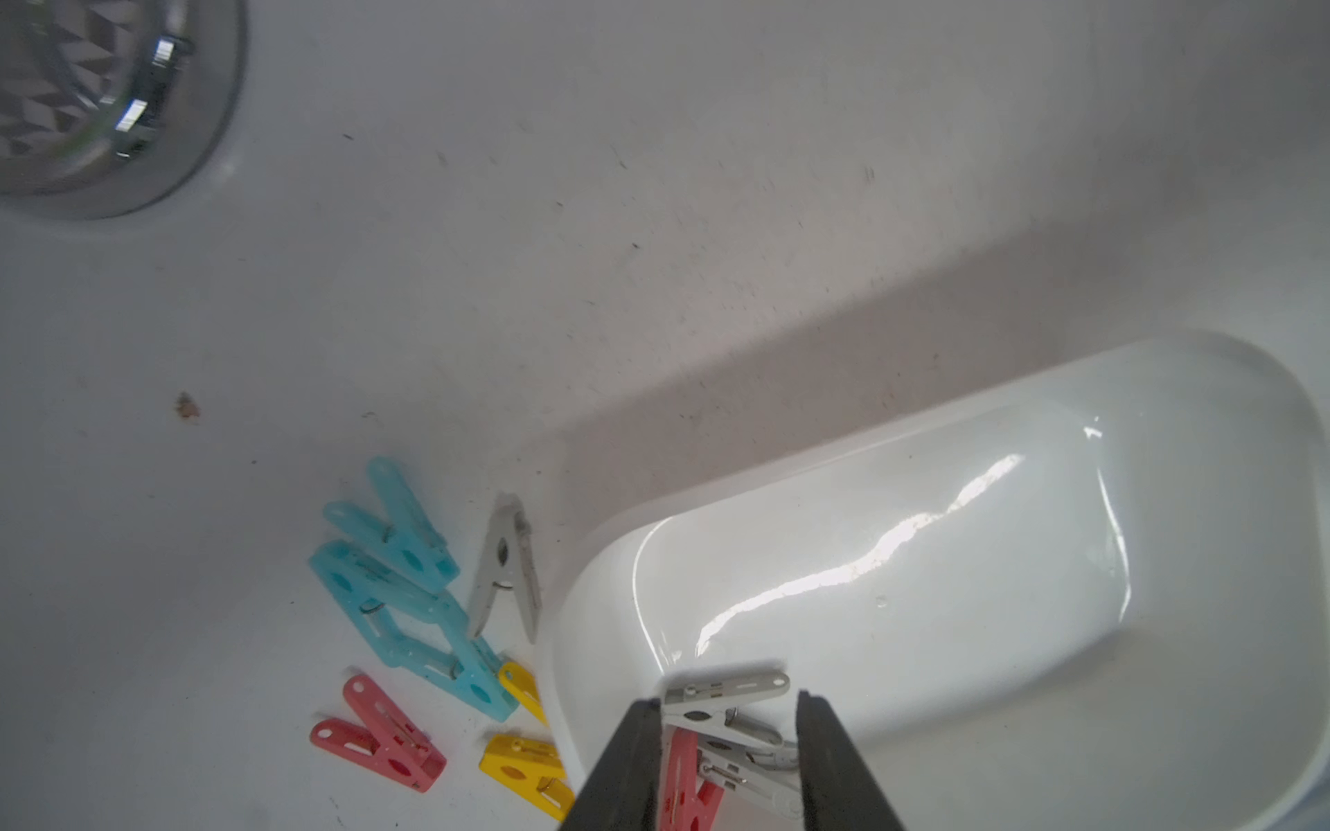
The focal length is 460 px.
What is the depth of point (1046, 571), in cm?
20.9
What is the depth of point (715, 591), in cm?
20.9
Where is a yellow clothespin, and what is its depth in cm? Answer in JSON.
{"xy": [524, 763], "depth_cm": 21.3}
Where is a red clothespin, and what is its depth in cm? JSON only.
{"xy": [390, 748], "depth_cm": 21.4}
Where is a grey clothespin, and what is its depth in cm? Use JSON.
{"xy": [506, 569], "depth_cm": 20.5}
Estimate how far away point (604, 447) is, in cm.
20.1
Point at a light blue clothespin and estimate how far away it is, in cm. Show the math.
Position in the image: (367, 590)
Edge pixels: (396, 666), (433, 594)
Size in the image = √((433 - 396)² + (666 - 594)²) = 81 px
True size ≈ 3.7 cm
Depth = focal length · true size / size in the image = 460 · 3.7 / 81 = 21.0 cm
